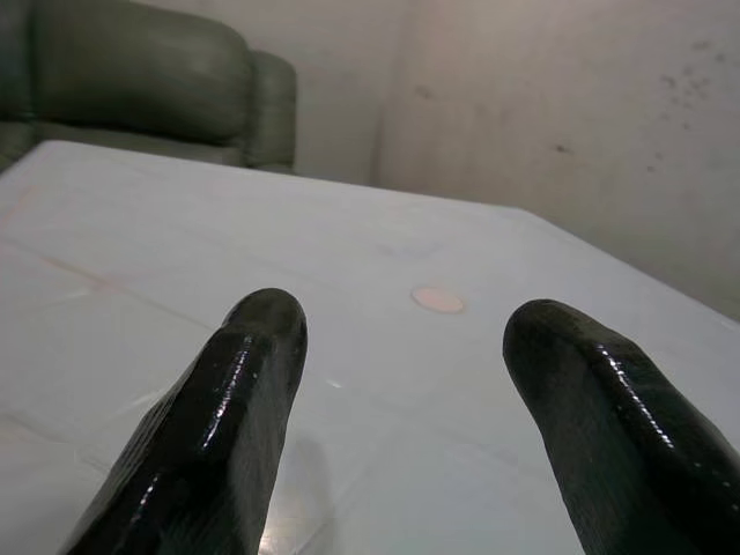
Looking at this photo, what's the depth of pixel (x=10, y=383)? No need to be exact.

0.22 metres

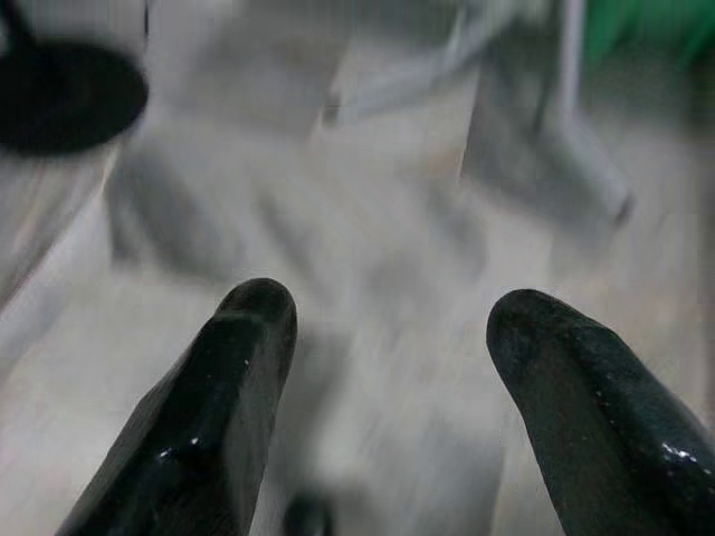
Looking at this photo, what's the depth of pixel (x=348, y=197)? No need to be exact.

0.84 metres

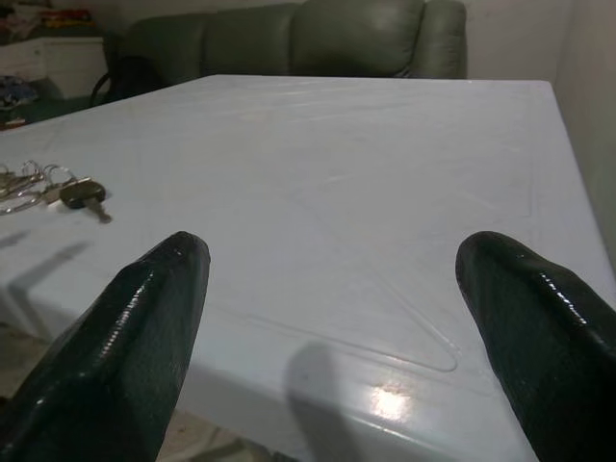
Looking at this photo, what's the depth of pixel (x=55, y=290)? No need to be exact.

0.21 metres

